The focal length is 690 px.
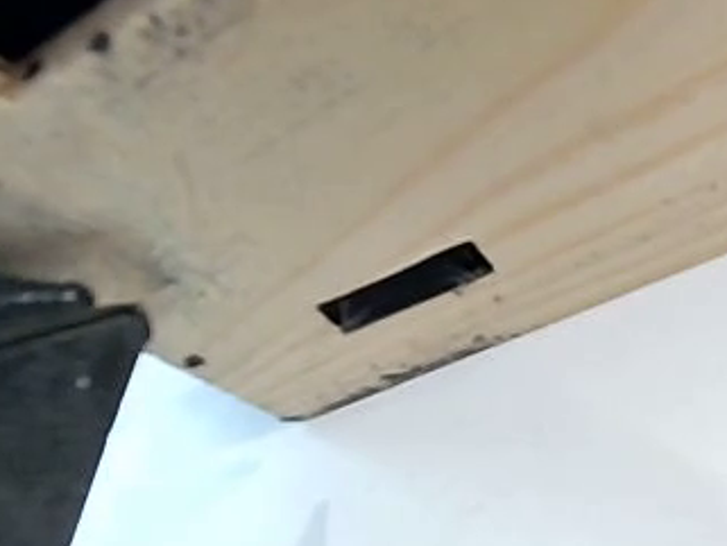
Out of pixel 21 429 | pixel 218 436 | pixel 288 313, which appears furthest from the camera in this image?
pixel 218 436

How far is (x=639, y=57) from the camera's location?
0.305 ft

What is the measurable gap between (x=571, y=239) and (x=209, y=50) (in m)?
0.074

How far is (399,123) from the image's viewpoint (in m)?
0.098

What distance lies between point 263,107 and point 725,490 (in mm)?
96

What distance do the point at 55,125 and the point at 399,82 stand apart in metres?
0.044

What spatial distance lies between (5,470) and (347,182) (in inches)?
2.32

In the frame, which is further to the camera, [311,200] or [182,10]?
[311,200]

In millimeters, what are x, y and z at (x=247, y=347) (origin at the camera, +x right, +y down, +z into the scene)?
(-24, 16, 150)

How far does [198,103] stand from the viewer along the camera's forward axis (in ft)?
0.301

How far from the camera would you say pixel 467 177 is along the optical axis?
0.361 feet

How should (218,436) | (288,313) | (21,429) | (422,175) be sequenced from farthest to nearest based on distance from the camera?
(218,436), (288,313), (422,175), (21,429)

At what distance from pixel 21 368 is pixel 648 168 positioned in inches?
3.76

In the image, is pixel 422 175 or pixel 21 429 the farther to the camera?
pixel 422 175

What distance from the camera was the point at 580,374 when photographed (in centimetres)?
14.1

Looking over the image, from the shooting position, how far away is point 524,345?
0.155m

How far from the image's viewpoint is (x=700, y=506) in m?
0.111

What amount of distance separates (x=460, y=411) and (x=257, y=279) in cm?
5.8

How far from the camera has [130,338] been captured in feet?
0.296

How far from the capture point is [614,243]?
130mm

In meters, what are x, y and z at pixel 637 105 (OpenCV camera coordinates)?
(0.041, -0.025, 0.101)

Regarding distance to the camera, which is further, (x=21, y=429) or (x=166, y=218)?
(x=166, y=218)

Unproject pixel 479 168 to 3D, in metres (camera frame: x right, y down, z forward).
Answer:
(0.018, -0.017, 0.109)
